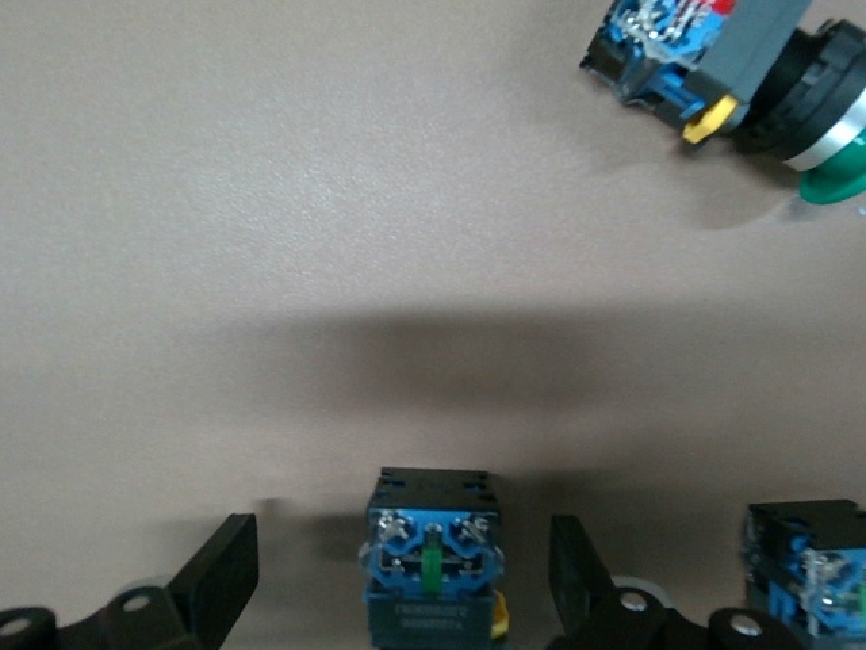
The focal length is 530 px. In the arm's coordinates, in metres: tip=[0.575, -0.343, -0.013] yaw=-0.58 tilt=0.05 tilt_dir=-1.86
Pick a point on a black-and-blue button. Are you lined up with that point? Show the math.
Black-and-blue button: at (430, 549)
Spot straight below the gripper: (404, 529)
Error right in the picture: about 0.009 m
Error up in the picture: about 0.010 m (measured parallel to the ground, though from here the point appears below the landing spot)
Picture right, in the arm's axes = (cos(yaw), sin(yaw)) = (cos(-0.58), sin(-0.58)) = (0.836, -0.548)
Picture up, in the arm's axes = (-sin(yaw), cos(yaw)) = (0.548, 0.836)
Move = error right * picture right + error up * picture up = 0.009 * (0.836, -0.548) + 0.010 * (0.548, 0.836) = (0.013, 0.003) m
Target = tip + move = (0.575, -0.343) + (0.013, 0.003) = (0.588, -0.340) m
Length of the move = sqrt(0.013^2 + 0.003^2) = 0.013 m
Lined up (within 0.02 m)? 0.013 < 0.02, so yes
